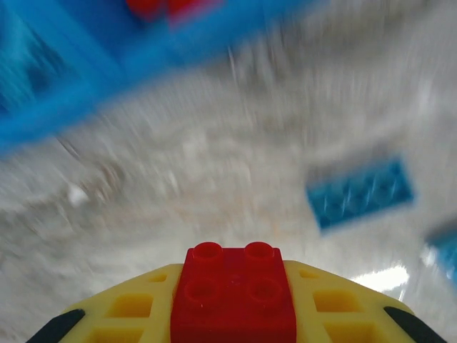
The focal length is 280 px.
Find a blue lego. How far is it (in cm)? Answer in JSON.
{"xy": [380, 187], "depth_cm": 17.8}
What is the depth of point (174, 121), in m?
0.238
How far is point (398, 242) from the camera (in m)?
0.196
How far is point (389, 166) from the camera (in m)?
0.175
